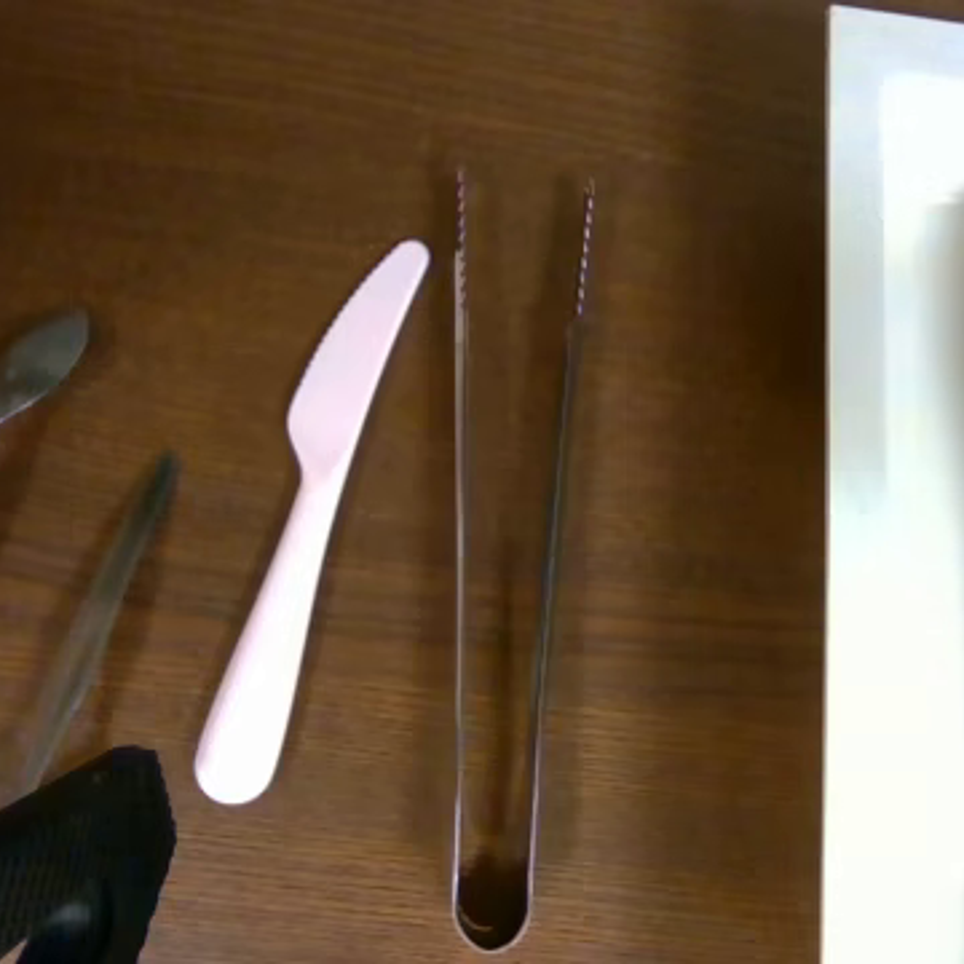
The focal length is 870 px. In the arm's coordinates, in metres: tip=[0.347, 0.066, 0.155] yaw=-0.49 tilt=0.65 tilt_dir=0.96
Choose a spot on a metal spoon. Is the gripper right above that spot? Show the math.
Metal spoon: pixel (38, 360)
Spot straight below the gripper: (528, 703)
Gap right in the picture ~ -0.147 m
Gap up in the picture ~ 0.097 m
Picture right, in the arm's axes = (cos(yaw), sin(yaw)) = (cos(-0.49), sin(-0.49)) = (0.882, -0.471)
Picture up, in the arm's axes = (-sin(yaw), cos(yaw)) = (0.471, 0.882)
Move = gap right * picture right + gap up * picture up = -0.147 * (0.882, -0.471) + 0.097 * (0.471, 0.882) = (-0.084, 0.155) m
Goal = tip + move = (0.347, 0.066) + (-0.084, 0.155) = (0.263, 0.221) m
Distance to move = sqrt((-0.084)**2 + 0.155**2) = 0.176 m
Lined up (within 0.02 m)? 0.176 >= 0.02, so no
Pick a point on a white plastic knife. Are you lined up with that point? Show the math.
White plastic knife: pixel (336, 389)
Spot straight below the gripper: (528, 703)
Gap right in the picture ~ -0.060 m
Gap up in the picture ~ 0.091 m
Picture right, in the arm's axes = (cos(yaw), sin(yaw)) = (cos(-0.49), sin(-0.49)) = (0.882, -0.471)
Picture up, in the arm's axes = (-sin(yaw), cos(yaw)) = (0.471, 0.882)
Move = gap right * picture right + gap up * picture up = -0.060 * (0.882, -0.471) + 0.091 * (0.471, 0.882) = (-0.010, 0.109) m
Goal = tip + move = (0.347, 0.066) + (-0.010, 0.109) = (0.337, 0.175) m
Distance to move = sqrt((-0.010)**2 + 0.109**2) = 0.109 m
Lined up (within 0.02 m)? 0.109 >= 0.02, so no
